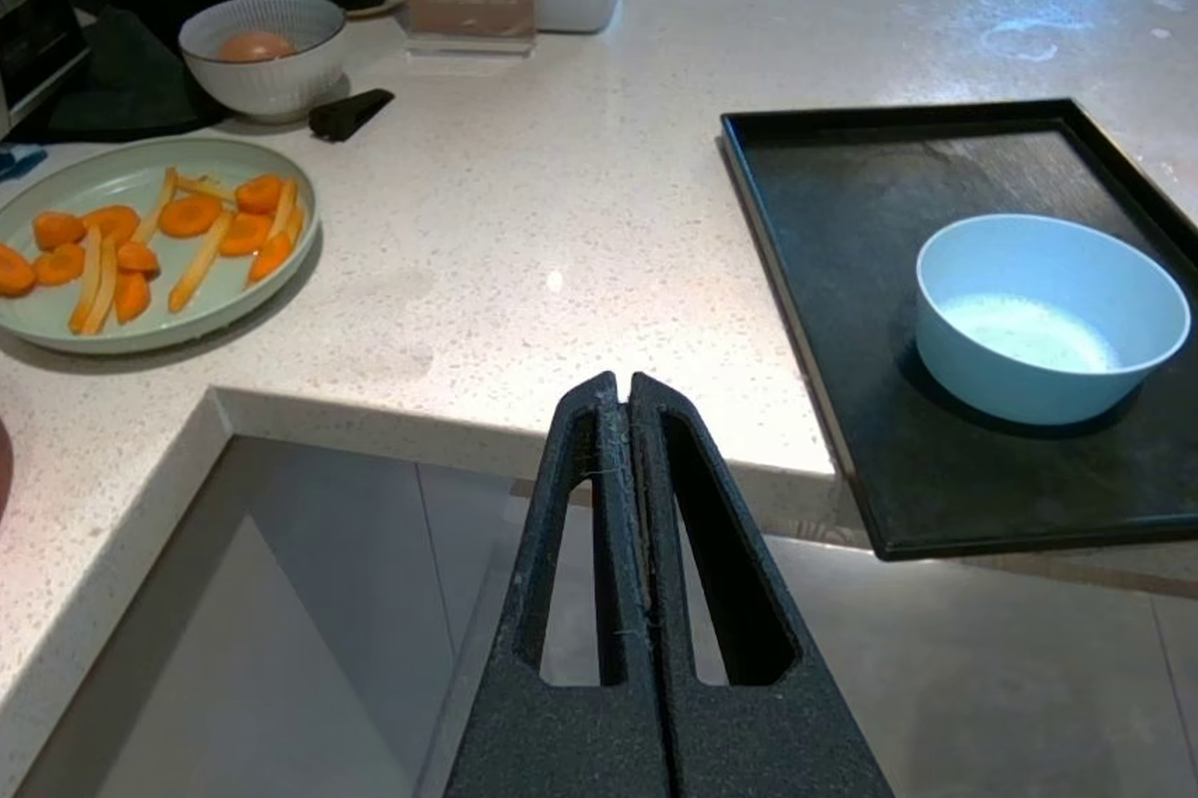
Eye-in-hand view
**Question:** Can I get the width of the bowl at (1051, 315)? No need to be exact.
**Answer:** 12 cm

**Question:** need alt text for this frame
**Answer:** A black gripper in front of a kitchen counter with a plate of cut vegetables and a blue bowl on a dark tray.

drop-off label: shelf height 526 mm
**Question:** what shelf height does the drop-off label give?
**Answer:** The label gives a shelf height of 526 mm.

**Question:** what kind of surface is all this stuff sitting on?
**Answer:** It's a pale, speckled stone-like countertop.

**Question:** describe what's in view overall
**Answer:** A black gripper points out over the edge of a pale speckled counter. On the left is a plate of carrot slices and pale orange sticks, with a ribbed bowl holding an egg behind it. On the right, a light blue bowl sits on a black tray.

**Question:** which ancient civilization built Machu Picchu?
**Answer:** The Inca

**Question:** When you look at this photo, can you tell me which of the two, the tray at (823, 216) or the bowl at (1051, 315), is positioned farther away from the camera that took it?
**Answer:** The tray

